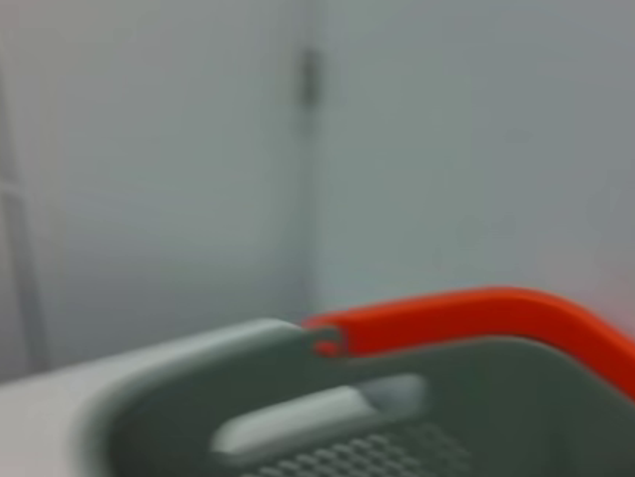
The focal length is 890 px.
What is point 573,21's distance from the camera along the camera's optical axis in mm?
420

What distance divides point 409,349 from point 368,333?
0.027m

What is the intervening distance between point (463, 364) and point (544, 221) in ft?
0.291

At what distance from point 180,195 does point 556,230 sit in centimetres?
37.9

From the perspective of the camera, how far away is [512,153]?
0.483 meters

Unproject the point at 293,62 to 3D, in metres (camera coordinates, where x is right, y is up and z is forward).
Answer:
(-0.019, 0.139, 0.708)

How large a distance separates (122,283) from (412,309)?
412 millimetres

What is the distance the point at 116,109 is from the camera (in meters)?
0.700

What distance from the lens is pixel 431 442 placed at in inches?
18.67

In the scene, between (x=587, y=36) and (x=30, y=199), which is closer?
(x=587, y=36)

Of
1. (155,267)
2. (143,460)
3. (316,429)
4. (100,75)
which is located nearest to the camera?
(143,460)

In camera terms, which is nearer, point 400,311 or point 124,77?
point 400,311

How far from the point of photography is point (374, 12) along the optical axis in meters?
0.588

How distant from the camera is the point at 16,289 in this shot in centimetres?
75.7

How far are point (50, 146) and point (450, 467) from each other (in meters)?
0.404

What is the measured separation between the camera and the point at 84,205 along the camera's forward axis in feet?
2.413

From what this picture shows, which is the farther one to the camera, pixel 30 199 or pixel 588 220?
pixel 30 199

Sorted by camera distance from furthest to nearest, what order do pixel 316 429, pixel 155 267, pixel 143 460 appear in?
pixel 155 267 > pixel 316 429 > pixel 143 460

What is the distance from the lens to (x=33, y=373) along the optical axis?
2.611 ft

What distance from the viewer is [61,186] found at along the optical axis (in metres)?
0.721

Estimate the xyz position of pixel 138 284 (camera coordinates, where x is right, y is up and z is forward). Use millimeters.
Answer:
(-156, -41, 790)

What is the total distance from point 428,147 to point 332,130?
136mm

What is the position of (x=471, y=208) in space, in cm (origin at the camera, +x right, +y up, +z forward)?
(9.2, 1.8, 53.1)
